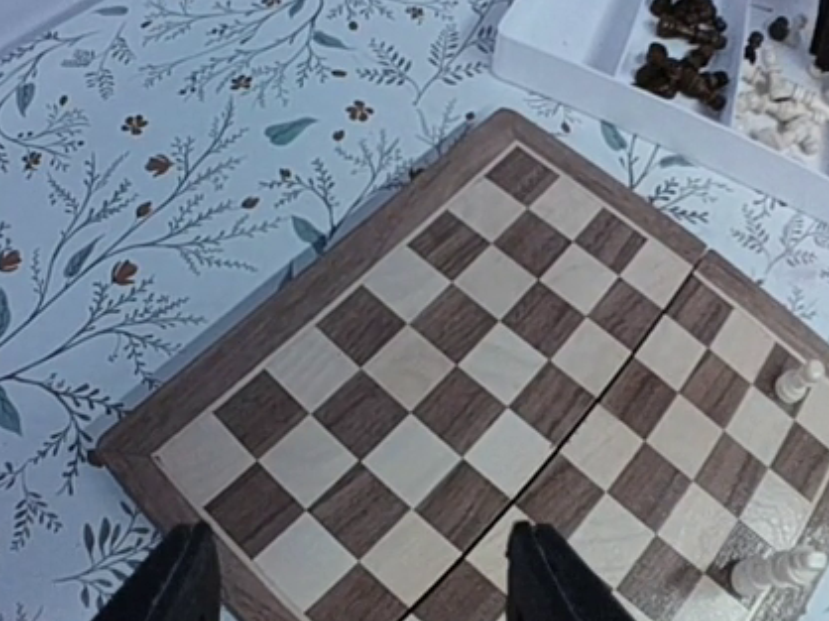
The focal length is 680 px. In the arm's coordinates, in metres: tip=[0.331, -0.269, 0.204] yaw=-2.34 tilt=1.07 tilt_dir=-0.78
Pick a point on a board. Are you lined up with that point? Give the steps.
Board: at (526, 403)
Going straight down, the gripper lands at: (354, 605)
Error right in the picture: about 0.075 m
Error up in the picture: about 0.085 m
Picture right, in the arm's axes = (cos(yaw), sin(yaw)) = (cos(-2.34), sin(-2.34)) = (-0.696, -0.718)
Picture up, in the arm's axes = (-sin(yaw), cos(yaw)) = (0.718, -0.696)
Move = error right * picture right + error up * picture up = 0.075 * (-0.696, -0.718) + 0.085 * (0.718, -0.696) = (0.009, -0.113) m
Target = tip + move = (0.331, -0.269) + (0.009, -0.113) = (0.340, -0.382) m
Distance to move = sqrt(0.009^2 + (-0.113)^2) = 0.113 m
Lined up (within 0.02 m)? 0.113 >= 0.02, so no
